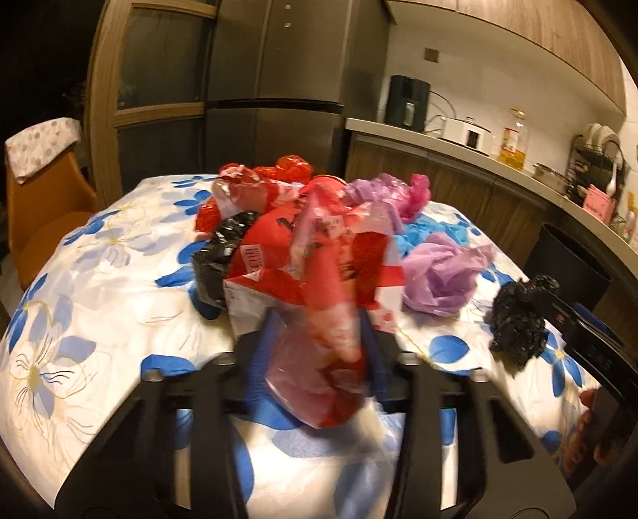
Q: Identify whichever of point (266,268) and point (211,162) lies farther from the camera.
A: Point (211,162).
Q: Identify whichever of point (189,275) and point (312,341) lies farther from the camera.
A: Point (189,275).
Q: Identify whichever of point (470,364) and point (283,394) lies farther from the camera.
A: Point (470,364).
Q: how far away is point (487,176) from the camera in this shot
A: ~73.2 centimeters.
